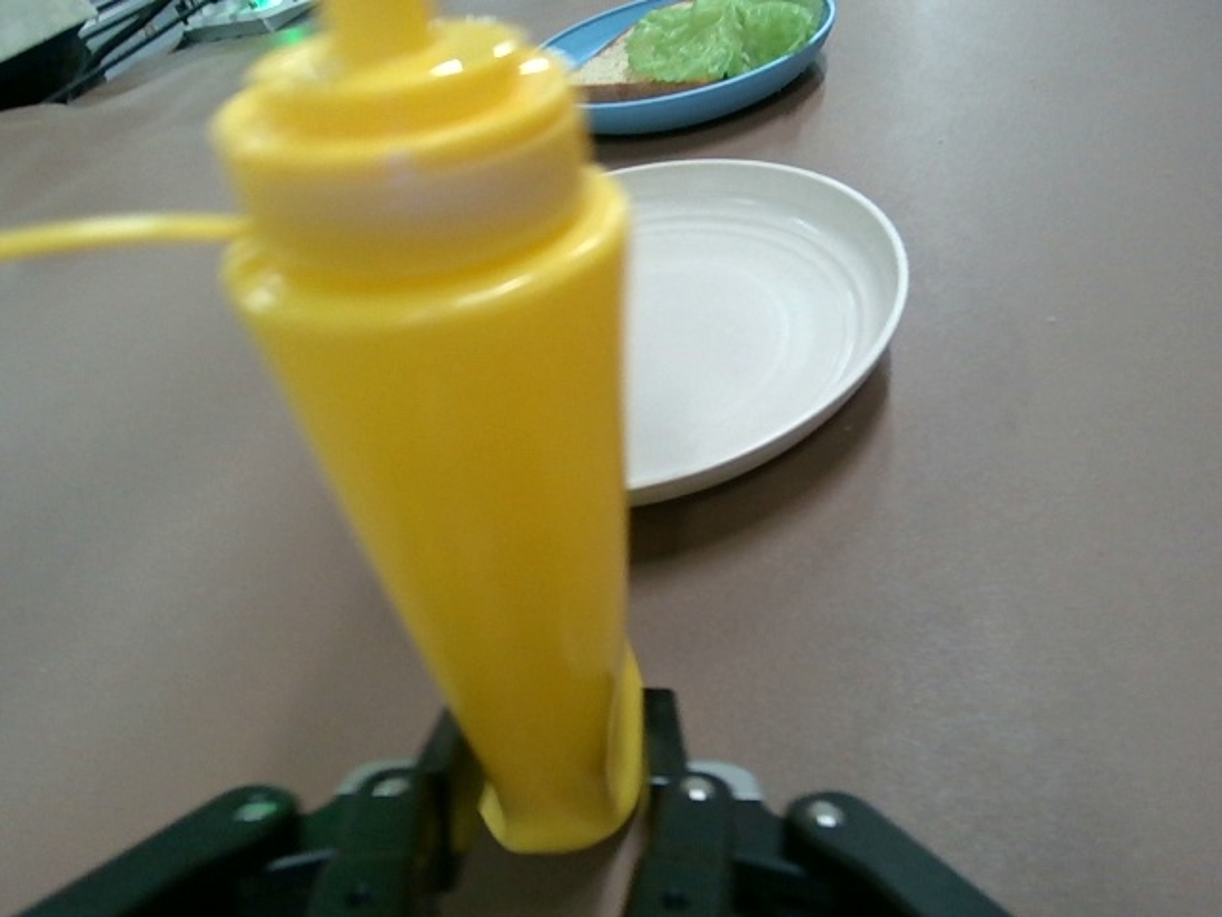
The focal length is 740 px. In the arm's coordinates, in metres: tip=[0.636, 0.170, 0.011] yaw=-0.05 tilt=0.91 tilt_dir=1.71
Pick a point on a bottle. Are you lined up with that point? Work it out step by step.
Bottle: pixel (422, 268)
Going straight down, the gripper lands at: (590, 764)
Error right in the image ≈ 0.024 m, after correcting for the viewing angle (in raw pixels, the point is left of the landing spot)
Error up in the image ≈ -0.017 m, after correcting for the viewing angle (in raw pixels, the point is above the landing spot)
Image right, in the arm's axes = (cos(yaw), sin(yaw)) = (cos(-0.05), sin(-0.05)) = (0.999, -0.050)
Image up, in the arm's axes = (-sin(yaw), cos(yaw)) = (0.050, 0.999)
Move = error right · image right + error up · image up = 0.024 · (0.999, -0.050) + (-0.017) · (0.050, 0.999) = (0.023, -0.018) m
Goal = tip + move = (0.636, 0.170) + (0.023, -0.018) = (0.659, 0.152) m
Distance to move = √(0.023² + (-0.018)²) = 0.029 m
Lined up (within 0.02 m)? 0.029 ≥ 0.02, so no
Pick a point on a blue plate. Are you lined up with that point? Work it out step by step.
Blue plate: pixel (694, 106)
Going straight down, the gripper lands at: (590, 764)
Error right in the image ≈ 0.059 m
Error up in the image ≈ 0.336 m
Image right, in the arm's axes = (cos(yaw), sin(yaw)) = (cos(-0.05), sin(-0.05)) = (0.999, -0.050)
Image up, in the arm's axes = (-sin(yaw), cos(yaw)) = (0.050, 0.999)
Move = error right · image right + error up · image up = 0.059 · (0.999, -0.050) + 0.336 · (0.050, 0.999) = (0.076, 0.333) m
Goal = tip + move = (0.636, 0.170) + (0.076, 0.333) = (0.712, 0.503) m
Distance to move = √(0.076² + 0.333²) = 0.342 m
Lined up (within 0.02 m)? 0.342 ≥ 0.02, so no
